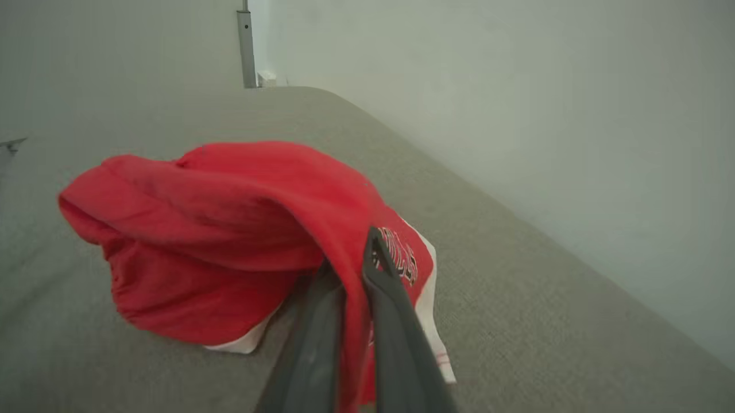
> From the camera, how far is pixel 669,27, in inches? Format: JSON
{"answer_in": 11.2}
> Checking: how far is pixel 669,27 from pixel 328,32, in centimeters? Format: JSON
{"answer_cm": 65.9}
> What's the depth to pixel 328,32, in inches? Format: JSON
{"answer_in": 27.8}
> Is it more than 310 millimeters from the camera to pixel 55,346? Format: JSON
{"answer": false}
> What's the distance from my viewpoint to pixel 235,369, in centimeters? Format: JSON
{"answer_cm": 15.0}
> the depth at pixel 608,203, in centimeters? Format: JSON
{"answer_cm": 39.1}
